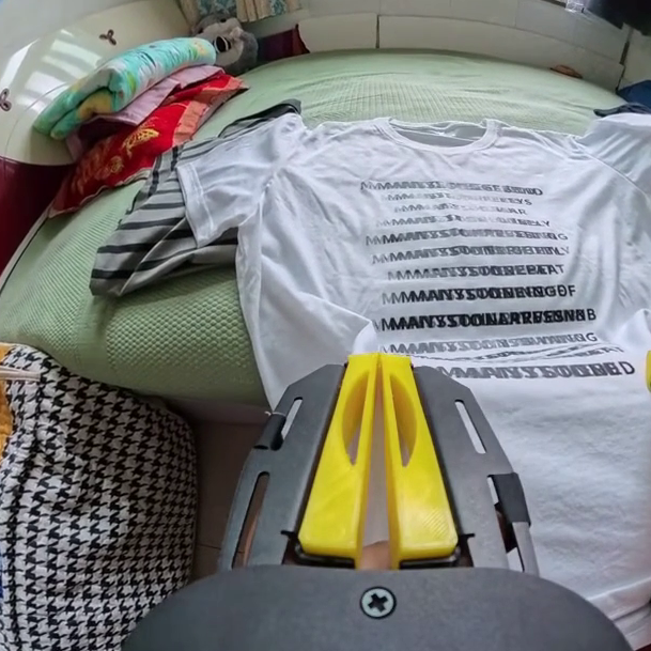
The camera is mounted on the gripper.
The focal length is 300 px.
The photo places the white t-shirt at x=487, y=259 at a depth of 283 millimeters.
The photo places point x=185, y=269 at a depth of 352 millimeters.
The photo places point x=352, y=167 at a depth of 409 millimeters.
The photo places the green bed at x=177, y=326 at a depth of 332 millimeters.
The photo places the striped garment at x=151, y=229 at a depth of 371 millimeters.
The photo places point x=247, y=356 at a depth of 310 millimeters.
Measured from the camera, the closer of point x=517, y=341 and point x=386, y=262 is point x=517, y=341.
